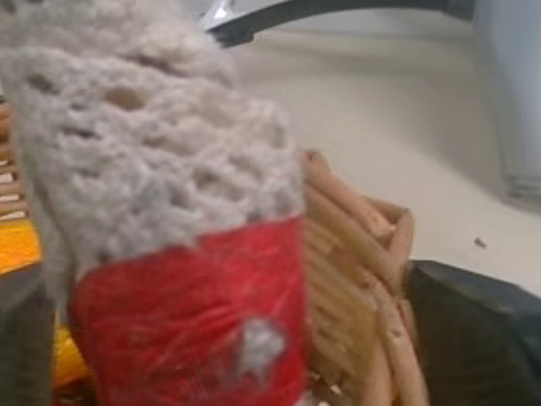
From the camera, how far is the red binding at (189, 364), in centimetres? 7.7
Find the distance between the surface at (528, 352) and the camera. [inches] 2.9
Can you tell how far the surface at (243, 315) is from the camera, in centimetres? 7.8
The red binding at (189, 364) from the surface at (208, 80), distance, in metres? 0.029
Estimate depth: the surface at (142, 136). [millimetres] 76
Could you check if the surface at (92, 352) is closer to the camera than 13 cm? Yes.
